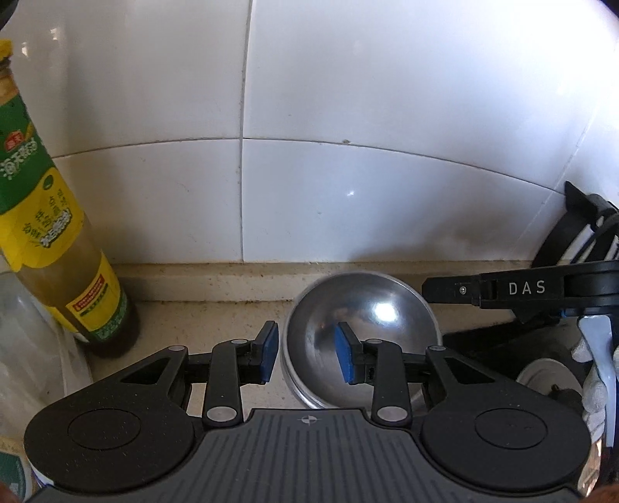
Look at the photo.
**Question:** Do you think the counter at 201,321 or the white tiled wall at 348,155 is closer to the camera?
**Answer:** The white tiled wall

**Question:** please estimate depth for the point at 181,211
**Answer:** About 21.4 centimetres

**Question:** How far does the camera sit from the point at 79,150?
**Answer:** About 15.2 centimetres

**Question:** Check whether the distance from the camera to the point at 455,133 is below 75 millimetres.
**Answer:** No

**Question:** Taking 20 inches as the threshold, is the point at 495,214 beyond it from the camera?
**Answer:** No

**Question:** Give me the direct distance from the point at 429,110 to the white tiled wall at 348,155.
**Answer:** About 6.8 centimetres

